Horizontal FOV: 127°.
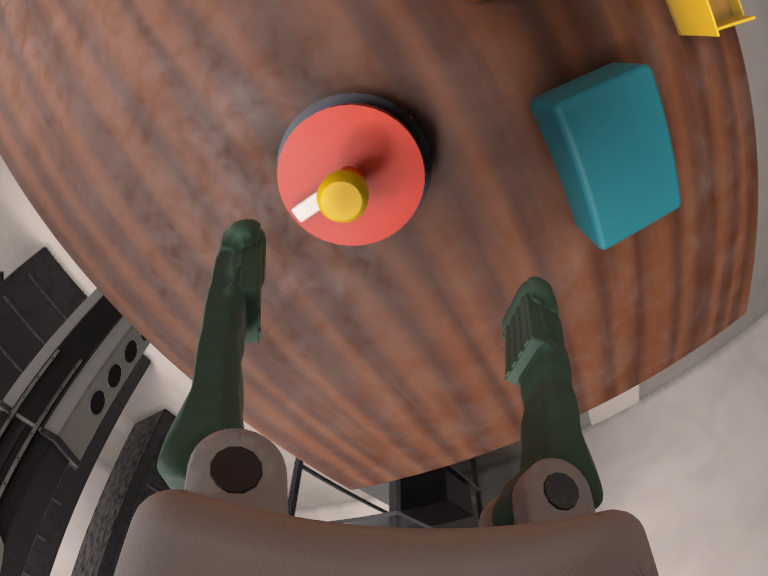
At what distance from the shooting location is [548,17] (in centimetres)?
17.5

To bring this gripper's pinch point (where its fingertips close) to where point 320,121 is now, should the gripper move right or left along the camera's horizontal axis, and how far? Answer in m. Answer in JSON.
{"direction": "left", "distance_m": 0.042}

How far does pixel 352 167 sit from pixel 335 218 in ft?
0.146

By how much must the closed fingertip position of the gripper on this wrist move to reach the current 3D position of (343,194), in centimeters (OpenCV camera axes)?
(-2.5, -4.5, 3.9)

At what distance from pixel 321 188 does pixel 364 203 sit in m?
0.024

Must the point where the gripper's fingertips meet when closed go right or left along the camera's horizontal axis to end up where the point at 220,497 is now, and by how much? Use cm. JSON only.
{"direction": "left", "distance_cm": 3.0}

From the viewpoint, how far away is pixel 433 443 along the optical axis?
17.83 inches

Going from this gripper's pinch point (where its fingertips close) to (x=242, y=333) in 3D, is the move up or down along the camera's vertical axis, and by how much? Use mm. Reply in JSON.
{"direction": "down", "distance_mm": 17}

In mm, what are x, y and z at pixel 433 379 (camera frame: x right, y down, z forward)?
(55, 102, 374)

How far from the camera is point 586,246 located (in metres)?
0.279

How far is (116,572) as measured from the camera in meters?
0.023

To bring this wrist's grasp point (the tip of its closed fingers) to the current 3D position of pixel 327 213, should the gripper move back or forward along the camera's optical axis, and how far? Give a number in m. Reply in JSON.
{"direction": "forward", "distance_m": 0.045}

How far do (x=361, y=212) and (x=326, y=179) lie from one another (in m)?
0.026

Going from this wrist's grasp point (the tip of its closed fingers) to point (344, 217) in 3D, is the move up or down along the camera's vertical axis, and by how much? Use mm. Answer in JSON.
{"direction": "up", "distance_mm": 34}

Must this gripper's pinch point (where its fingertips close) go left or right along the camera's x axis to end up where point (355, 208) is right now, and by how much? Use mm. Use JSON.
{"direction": "left", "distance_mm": 19}

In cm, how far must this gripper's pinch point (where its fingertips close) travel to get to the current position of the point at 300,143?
12.1

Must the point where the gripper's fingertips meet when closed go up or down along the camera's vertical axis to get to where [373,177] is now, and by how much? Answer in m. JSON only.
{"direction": "up", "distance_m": 0.066}

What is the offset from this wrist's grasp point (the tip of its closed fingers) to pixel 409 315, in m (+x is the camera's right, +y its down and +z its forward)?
(0.020, 0.030, 0.188)

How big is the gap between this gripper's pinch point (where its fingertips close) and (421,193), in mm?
102

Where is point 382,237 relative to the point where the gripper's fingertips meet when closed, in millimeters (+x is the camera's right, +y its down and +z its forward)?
(-5, -31, 100)
